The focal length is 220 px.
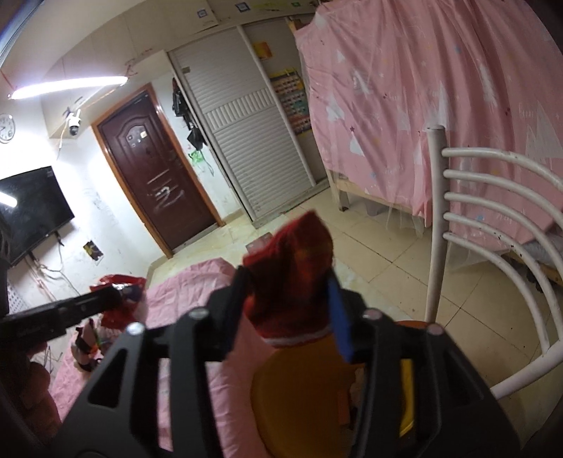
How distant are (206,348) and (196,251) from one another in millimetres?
2488

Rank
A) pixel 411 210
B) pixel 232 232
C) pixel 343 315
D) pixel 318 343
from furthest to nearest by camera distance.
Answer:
pixel 232 232, pixel 411 210, pixel 318 343, pixel 343 315

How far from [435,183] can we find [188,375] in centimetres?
36.8

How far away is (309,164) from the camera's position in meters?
2.230

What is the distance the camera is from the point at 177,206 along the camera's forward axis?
2468 millimetres

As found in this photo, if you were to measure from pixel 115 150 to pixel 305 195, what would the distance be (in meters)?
2.390

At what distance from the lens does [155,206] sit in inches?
92.23

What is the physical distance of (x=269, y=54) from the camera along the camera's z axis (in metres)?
1.705

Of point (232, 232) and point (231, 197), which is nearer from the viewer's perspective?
point (232, 232)

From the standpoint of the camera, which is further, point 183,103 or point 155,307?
point 183,103

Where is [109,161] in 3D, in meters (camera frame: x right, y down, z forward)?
(-2.102, -0.729, 1.882)

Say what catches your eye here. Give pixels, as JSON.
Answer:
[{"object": "white chair", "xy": [493, 247]}, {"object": "yellow bin", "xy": [303, 395]}]

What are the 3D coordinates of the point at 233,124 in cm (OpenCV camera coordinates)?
(-46.6, -88.8, 179.9)

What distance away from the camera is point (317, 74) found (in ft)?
4.041

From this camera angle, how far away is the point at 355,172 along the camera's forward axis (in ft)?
4.430

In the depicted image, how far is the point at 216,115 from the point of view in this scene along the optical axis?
1713mm

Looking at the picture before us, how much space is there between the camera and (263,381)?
0.249m

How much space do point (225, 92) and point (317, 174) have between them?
4.227 feet
